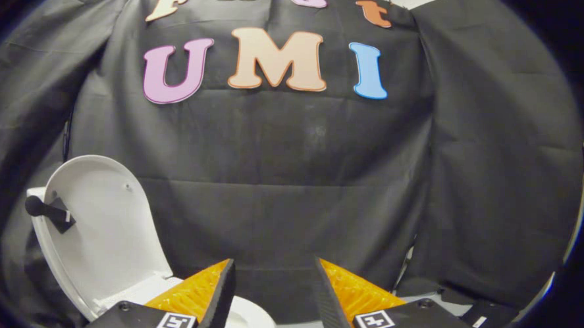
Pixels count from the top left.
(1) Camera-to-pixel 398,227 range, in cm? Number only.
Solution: 81.7
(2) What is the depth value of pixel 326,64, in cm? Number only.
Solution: 72.8
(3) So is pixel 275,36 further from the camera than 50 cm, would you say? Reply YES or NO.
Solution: YES
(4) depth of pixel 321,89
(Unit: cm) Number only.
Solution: 72.2
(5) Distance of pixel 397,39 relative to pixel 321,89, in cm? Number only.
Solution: 60.3
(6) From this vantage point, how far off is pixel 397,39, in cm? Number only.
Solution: 80.0
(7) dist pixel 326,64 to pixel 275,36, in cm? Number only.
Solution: 22.8
